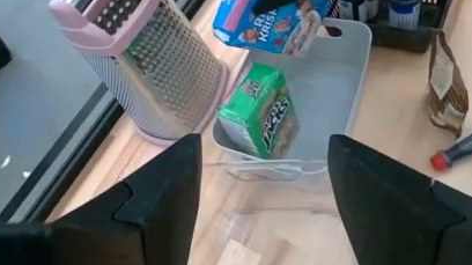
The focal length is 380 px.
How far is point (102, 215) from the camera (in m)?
0.062
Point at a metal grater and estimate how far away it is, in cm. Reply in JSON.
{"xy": [131, 32], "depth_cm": 39.0}
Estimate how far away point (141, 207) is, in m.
0.065
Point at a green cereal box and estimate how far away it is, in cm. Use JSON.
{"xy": [257, 116], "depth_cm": 37.2}
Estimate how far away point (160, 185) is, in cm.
7.4
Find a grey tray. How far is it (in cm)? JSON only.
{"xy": [324, 74], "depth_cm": 50.5}
